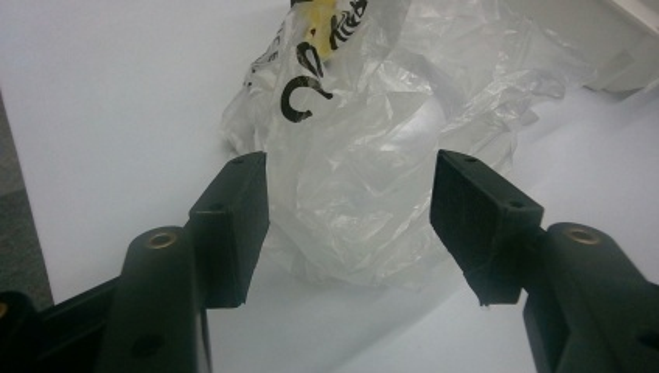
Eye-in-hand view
<question>Quick one: how much further out is the surface at [477, 327] than the surface at [292, 98] in inches? Digits only.</question>
<answer>1.9</answer>
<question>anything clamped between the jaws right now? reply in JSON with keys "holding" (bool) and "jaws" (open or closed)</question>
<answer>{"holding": false, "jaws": "open"}</answer>
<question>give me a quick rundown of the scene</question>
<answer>A crumpled clear plastic bag with black lettering and a bit of yellow lies on a white surface. Two dark gripper fingers reach in from the left and right sides of the view. Part of a pale object shows in the top right corner.</answer>
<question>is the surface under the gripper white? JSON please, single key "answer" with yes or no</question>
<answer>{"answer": "yes"}</answer>
<question>What is the depth value of the surface at [490, 325] in inches? Digits only.</question>
<answer>8.6</answer>
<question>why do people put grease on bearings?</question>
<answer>Grease cuts friction and wear between the moving parts and helps keep out dirt and moisture.</answer>
